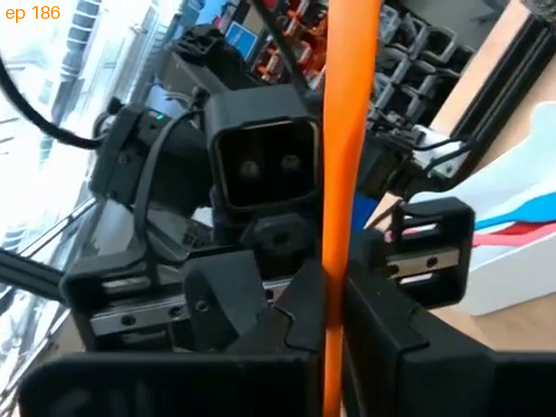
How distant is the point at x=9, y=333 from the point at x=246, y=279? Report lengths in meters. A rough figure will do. 5.72
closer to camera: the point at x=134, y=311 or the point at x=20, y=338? point at x=134, y=311
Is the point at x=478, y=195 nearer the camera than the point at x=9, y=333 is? Yes
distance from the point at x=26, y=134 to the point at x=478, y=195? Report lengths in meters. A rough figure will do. 4.35
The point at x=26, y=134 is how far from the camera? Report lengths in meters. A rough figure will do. 3.76
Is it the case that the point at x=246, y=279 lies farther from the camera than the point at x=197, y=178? No
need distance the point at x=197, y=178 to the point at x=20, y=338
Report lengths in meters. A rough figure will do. 5.81
